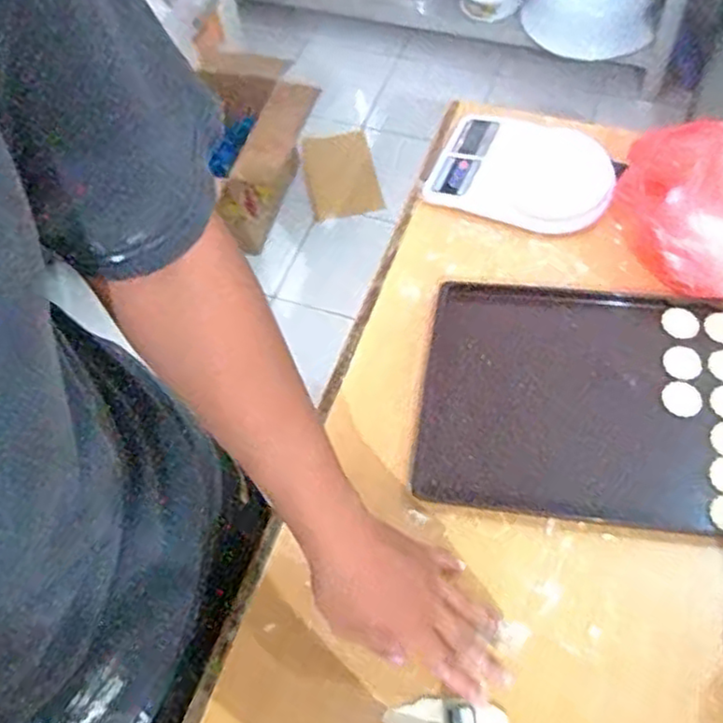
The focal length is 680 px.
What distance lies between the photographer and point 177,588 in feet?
1.784

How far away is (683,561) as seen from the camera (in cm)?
56.2

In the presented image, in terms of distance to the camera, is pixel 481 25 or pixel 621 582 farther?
pixel 481 25

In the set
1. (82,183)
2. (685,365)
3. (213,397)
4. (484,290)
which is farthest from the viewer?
(484,290)

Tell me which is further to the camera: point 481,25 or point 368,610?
point 481,25

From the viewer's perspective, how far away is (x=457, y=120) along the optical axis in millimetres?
824

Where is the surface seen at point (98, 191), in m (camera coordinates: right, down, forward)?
(-0.131, -0.085, 0.353)

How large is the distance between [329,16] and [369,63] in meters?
0.189

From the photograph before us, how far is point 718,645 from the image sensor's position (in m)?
0.530

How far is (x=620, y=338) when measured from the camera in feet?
2.216

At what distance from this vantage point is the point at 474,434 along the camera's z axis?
2.147ft

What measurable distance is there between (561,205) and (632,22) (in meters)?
1.268

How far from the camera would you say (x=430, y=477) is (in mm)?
632

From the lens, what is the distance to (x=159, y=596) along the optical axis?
1.721 ft

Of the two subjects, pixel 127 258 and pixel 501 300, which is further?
pixel 501 300

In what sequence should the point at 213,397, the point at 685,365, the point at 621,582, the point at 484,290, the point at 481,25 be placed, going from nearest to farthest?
1. the point at 213,397
2. the point at 621,582
3. the point at 685,365
4. the point at 484,290
5. the point at 481,25

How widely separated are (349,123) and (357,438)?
150.1 centimetres

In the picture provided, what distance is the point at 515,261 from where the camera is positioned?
0.732 metres

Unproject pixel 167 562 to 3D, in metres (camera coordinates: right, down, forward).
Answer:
(-0.148, 0.155, 0.528)

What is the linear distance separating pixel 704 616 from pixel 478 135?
21.96 inches

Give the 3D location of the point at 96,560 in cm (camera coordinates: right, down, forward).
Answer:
(-16.2, 12.3, 42.4)

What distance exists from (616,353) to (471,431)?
167 mm

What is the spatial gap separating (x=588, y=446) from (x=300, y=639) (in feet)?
1.027
